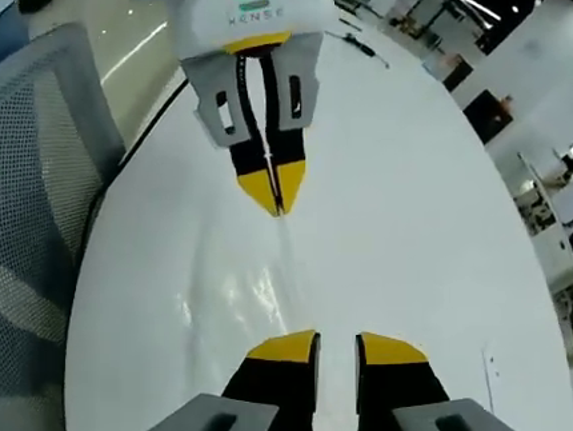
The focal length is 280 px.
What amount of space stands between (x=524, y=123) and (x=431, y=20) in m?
3.687

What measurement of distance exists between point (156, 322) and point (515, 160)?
283.2 centimetres

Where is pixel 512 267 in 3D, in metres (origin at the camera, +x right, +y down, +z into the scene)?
(0.605, 0.159, 0.578)

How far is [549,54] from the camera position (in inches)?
54.24

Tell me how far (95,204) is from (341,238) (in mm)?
310

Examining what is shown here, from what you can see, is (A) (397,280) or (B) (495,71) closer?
(A) (397,280)

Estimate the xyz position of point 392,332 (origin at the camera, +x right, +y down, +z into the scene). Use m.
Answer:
(0.131, 0.155, 0.324)

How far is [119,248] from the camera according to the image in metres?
0.241

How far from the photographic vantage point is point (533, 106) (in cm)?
162.4

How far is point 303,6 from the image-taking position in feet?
0.249

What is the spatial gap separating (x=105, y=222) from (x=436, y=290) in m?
0.466

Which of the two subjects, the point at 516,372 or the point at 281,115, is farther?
the point at 516,372

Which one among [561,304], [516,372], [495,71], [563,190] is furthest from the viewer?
[561,304]

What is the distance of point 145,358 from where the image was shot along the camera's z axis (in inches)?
7.98

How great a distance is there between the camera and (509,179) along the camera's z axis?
6.552 feet

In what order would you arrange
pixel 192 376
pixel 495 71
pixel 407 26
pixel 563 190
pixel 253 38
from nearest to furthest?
pixel 253 38 < pixel 192 376 < pixel 563 190 < pixel 495 71 < pixel 407 26

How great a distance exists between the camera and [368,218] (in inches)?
16.48

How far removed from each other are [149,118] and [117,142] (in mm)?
64

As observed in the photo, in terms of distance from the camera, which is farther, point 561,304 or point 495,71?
point 561,304

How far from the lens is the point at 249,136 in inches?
6.95

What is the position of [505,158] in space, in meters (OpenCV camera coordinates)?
(2.003, -0.511, 1.977)

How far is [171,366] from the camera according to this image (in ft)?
0.687

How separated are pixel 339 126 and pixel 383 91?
35.4 cm
